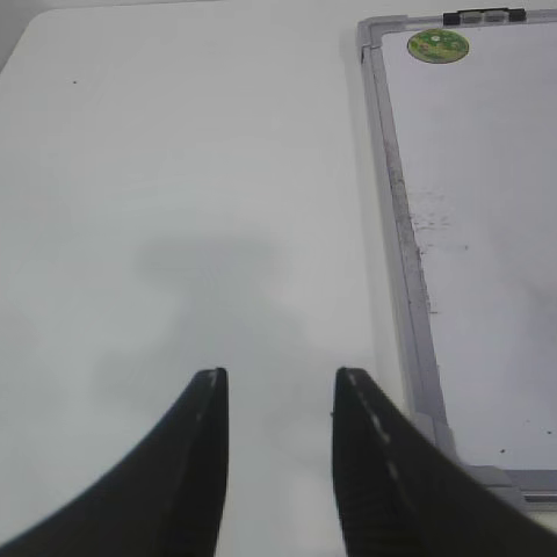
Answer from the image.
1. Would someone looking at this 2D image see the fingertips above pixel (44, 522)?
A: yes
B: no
A
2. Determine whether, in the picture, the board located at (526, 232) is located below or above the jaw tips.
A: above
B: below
A
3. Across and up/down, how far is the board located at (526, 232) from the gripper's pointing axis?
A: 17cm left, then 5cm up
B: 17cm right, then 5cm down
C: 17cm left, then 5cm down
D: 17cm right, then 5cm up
B
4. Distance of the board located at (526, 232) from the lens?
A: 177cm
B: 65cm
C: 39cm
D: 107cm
C
